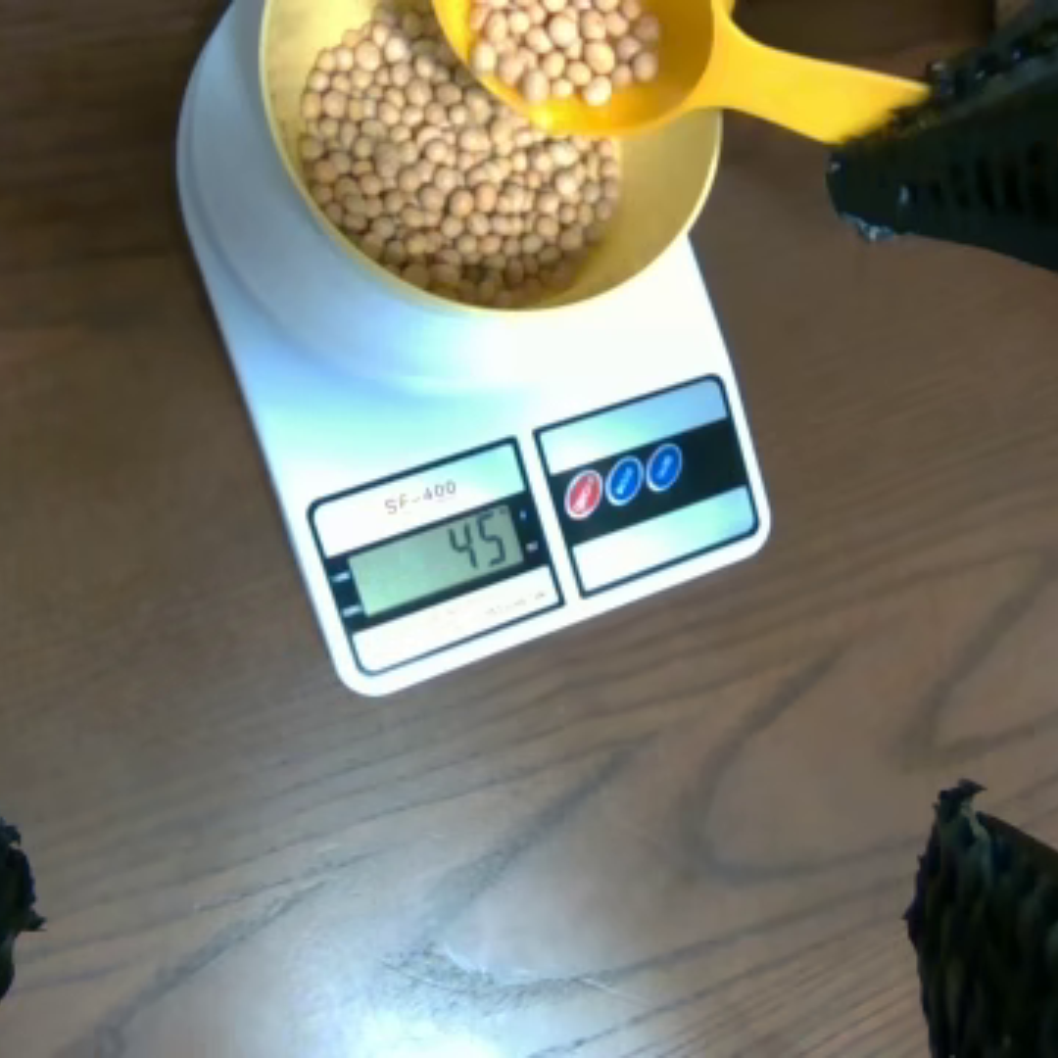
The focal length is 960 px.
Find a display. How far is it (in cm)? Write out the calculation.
Pixel: (448, 556)
Edge pixels: (361, 586), (516, 531)
Size in pixels = √((516 - 361)² + (586 - 531)²) = 164 px
Real size ≈ 5.0 cm
Depth = focal length · real size / size in pixels = 960 · 5.0 / 164 = 29.3 cm
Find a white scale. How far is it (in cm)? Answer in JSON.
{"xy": [512, 459], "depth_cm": 29.4}
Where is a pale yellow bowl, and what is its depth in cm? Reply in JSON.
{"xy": [668, 157], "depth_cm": 26.4}
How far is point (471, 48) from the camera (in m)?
0.217
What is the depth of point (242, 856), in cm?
28.8
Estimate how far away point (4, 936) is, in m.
0.098
